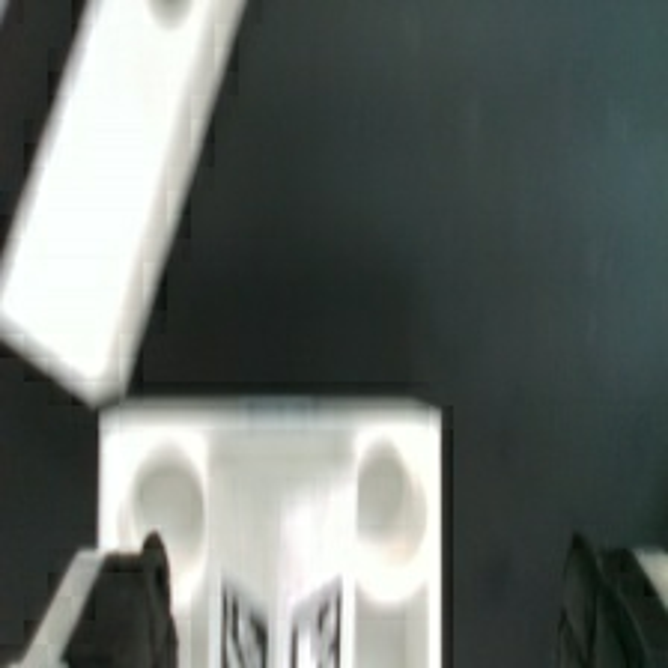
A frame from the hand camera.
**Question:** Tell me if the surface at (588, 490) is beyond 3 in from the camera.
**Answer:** Yep.

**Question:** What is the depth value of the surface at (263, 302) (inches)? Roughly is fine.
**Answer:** 7 in from the camera.

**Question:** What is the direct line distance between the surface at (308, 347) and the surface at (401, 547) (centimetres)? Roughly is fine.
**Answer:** Best guess: 5 cm.

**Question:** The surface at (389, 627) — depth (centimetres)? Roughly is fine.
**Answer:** 17 cm from the camera.

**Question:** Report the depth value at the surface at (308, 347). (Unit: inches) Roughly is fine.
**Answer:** Somewhere near 7 in.

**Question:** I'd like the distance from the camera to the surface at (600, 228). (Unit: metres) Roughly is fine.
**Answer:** Roughly 0.19 m.

